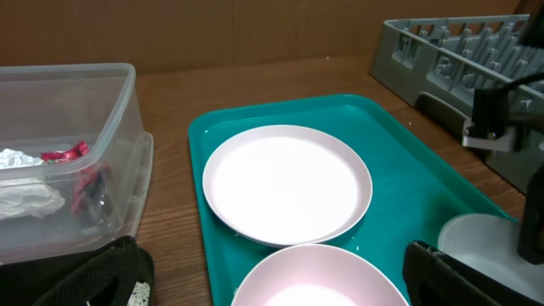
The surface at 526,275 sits 231 mm from the camera.
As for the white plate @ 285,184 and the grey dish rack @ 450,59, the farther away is the grey dish rack.
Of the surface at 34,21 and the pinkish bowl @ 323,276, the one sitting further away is the surface at 34,21.
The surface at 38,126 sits 345 mm from the camera.
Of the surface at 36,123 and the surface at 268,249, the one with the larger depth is the surface at 36,123.
